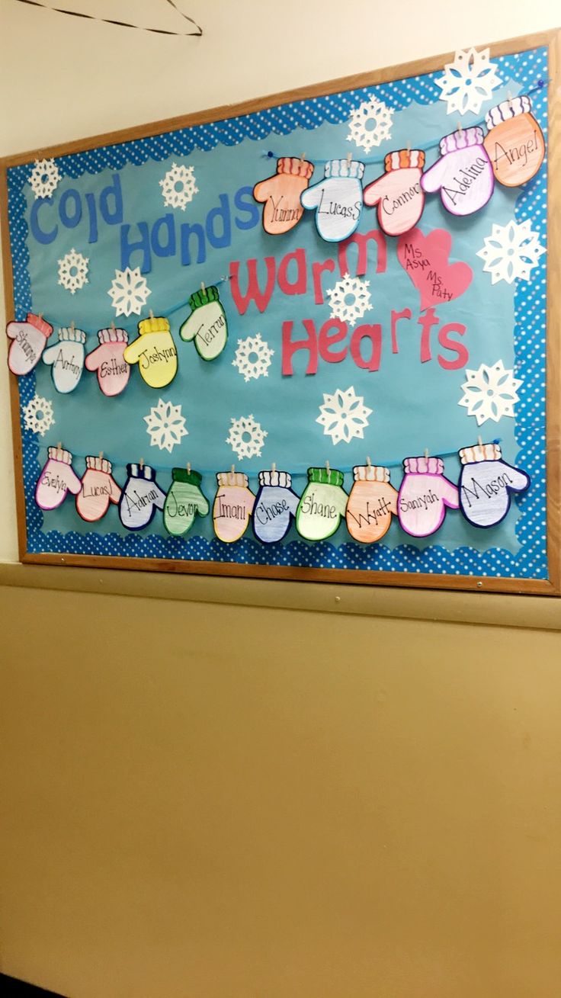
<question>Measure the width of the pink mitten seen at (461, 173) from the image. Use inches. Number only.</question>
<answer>6.2</answer>
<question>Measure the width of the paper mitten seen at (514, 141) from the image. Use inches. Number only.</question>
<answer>5.6</answer>
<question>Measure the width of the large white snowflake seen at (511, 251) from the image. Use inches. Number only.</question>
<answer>6.7</answer>
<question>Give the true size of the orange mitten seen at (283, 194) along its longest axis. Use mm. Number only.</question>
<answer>208</answer>
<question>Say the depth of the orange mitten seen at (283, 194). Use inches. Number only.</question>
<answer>104.2</answer>
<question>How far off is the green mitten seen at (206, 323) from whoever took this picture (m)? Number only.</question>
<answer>2.768</answer>
